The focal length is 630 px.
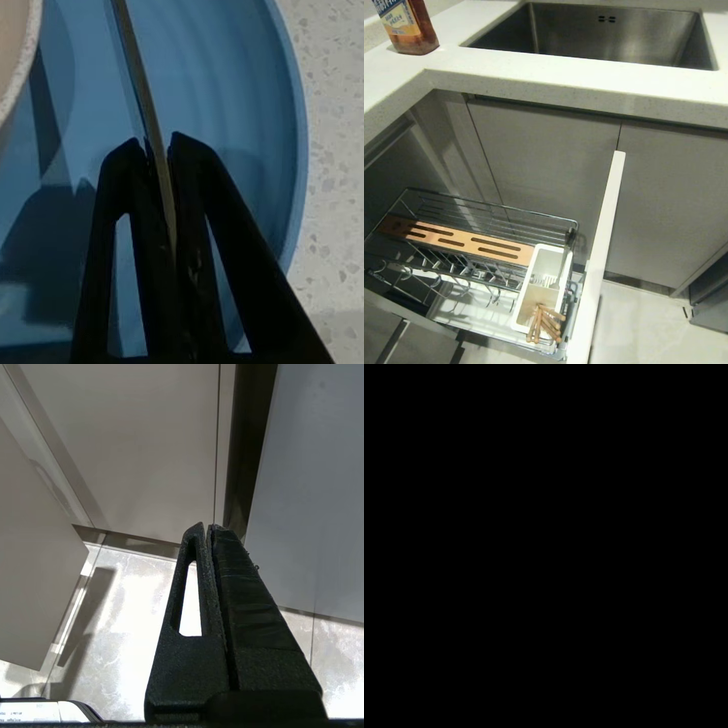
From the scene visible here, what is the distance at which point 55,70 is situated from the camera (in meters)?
0.177

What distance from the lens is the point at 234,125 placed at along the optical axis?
17.7cm

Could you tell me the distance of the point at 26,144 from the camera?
0.167 m

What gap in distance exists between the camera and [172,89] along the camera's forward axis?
180mm

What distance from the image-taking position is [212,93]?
0.179 metres

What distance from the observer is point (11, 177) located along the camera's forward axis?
162 mm

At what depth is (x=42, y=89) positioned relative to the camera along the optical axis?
174 millimetres

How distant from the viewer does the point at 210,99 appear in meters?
0.179
